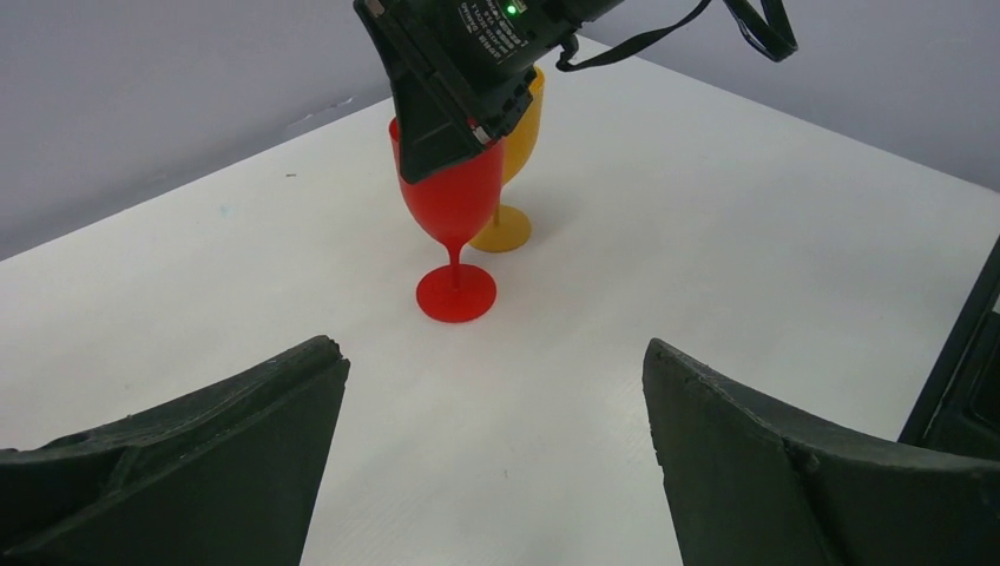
Query: If a lamp at the camera lit two equally pale objects, which would get more light, the yellow goblet at 505,235 or the red plastic goblet at 453,199?
Result: The red plastic goblet
Query: If the yellow goblet at 505,235 were moved to exactly where the red plastic goblet at 453,199 is, would it look smaller in the photo?
Result: No
